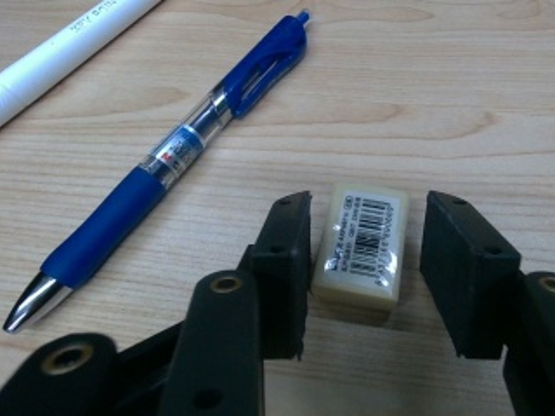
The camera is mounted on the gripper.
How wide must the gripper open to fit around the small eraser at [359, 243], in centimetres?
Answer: 2.1 cm.
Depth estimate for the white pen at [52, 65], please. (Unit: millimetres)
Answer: 145 mm.
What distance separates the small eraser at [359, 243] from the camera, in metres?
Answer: 0.100 m.
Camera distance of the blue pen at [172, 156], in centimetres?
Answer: 12.0 cm.
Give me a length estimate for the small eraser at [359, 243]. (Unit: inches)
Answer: 1.3 in.
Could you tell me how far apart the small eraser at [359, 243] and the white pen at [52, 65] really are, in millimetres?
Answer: 140 mm.
